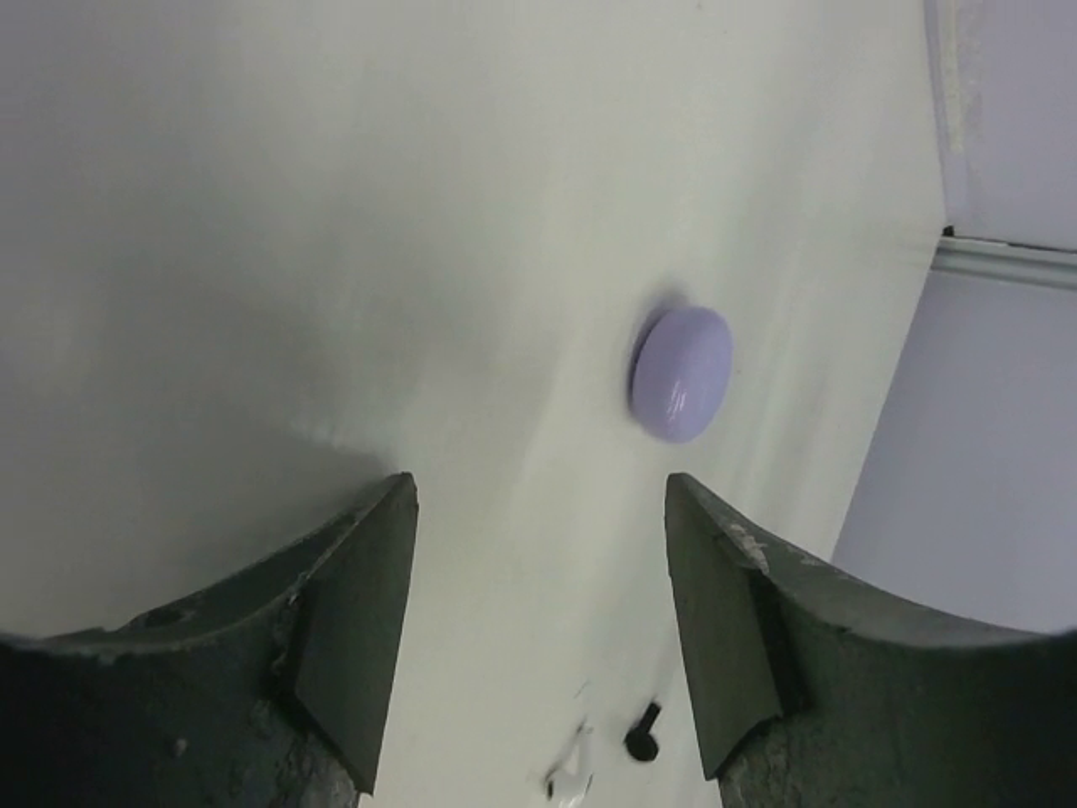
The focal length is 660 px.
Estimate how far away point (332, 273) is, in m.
0.120
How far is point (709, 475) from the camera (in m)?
0.311
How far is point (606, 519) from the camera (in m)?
0.238
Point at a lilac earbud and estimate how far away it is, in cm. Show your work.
Location: (682, 369)
Edge pixels: (660, 438), (703, 309)
Apparent size = √((703 − 660)² + (438 − 309)²) = 136 px
True size ≈ 4.6 cm
Depth = focal length × true size ÷ apparent size = 660 × 4.6 ÷ 136 = 22.3 cm
